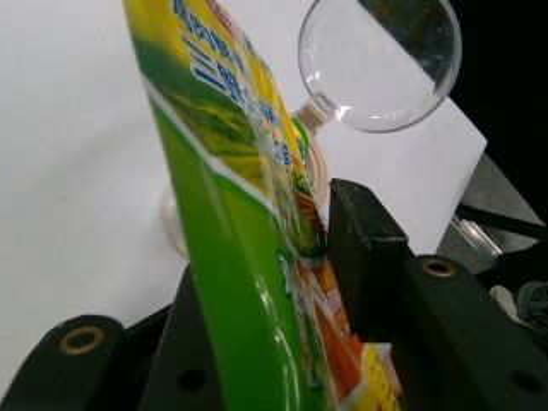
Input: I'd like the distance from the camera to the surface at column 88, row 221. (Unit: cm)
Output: ~23.8 centimeters
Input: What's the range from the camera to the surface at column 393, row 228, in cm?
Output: ~8.2 centimeters
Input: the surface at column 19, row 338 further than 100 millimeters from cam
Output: yes
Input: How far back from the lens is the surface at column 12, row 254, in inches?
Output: ~8.4 inches
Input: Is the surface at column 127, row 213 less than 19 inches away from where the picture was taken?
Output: yes
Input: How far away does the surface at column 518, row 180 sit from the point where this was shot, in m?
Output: ~1.285 meters
